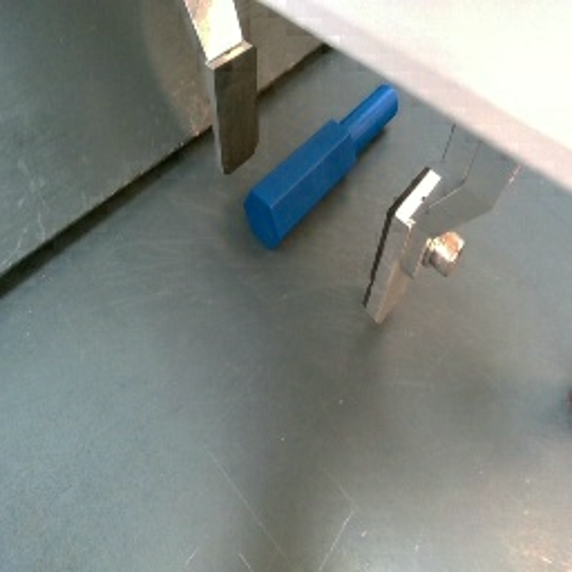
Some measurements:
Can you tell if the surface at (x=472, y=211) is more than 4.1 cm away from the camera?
Yes
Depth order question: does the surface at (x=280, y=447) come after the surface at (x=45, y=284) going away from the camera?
No
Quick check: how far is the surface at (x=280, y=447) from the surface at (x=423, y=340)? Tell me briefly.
Looks like 6.5 cm.
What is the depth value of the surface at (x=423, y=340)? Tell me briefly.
Depth: 13.8 cm.
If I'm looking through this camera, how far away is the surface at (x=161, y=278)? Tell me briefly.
Roughly 15.0 cm from the viewpoint.
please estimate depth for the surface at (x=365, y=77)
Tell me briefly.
Somewhere near 22.6 cm.
